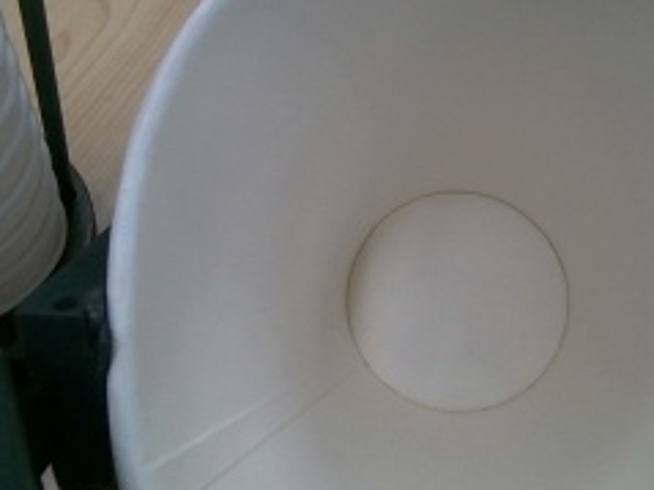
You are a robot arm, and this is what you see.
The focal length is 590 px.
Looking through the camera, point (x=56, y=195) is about 22 centimeters away.
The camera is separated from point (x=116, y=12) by 32 centimeters.
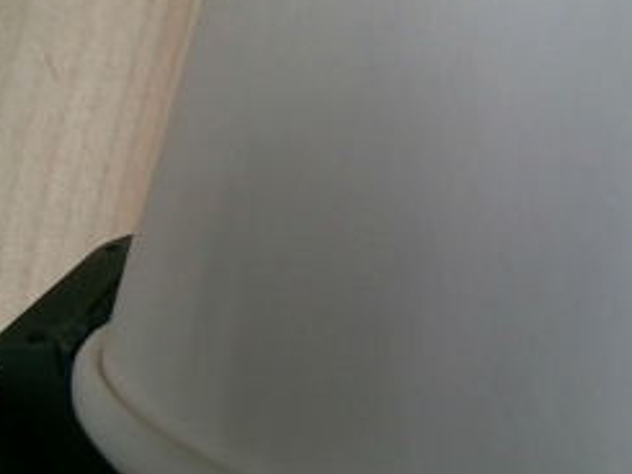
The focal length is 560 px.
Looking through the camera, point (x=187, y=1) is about 14 centimeters away.
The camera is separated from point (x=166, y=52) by 14 centimeters.
